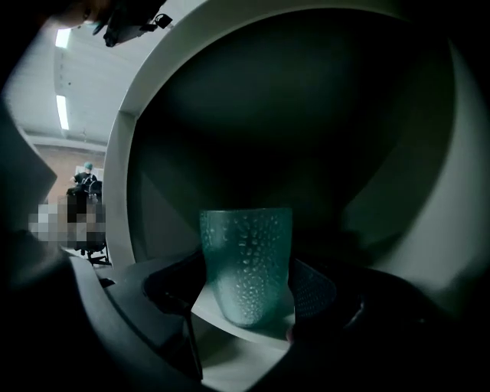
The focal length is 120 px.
Work out how far the cup @ (247, 261) is from the camera's viewpoint.
(a) 26.6 cm
(b) 3.4 cm
(c) 6.7 cm
(d) 13.4 cm
(c)

How far do you reckon the spot at pixel (267, 220) is from the spot at pixel (243, 224) (centimetres)?
1.4 cm

For the spot at pixel (221, 257) and the spot at pixel (158, 252), which is farther from the camera?
(a) the spot at pixel (158, 252)
(b) the spot at pixel (221, 257)
(a)

how much further back is the spot at pixel (347, 221) compared to the spot at pixel (232, 240)
(a) 7.2 cm
(b) 3.5 cm
(c) 30.5 cm
(d) 14.8 cm
(d)

Estimate the distance between the camera and the spot at pixel (243, 224).
(a) 3.5 cm
(b) 6.6 cm
(b)

How much distance separates the camera from the spot at pixel (267, 220)?
(a) 9.9 cm
(b) 14.5 cm
(c) 4.7 cm
(d) 6.8 cm
(d)

In this image, is the spot at pixel (234, 255) over 10 cm away from the camera?
(a) Yes
(b) No
(b)

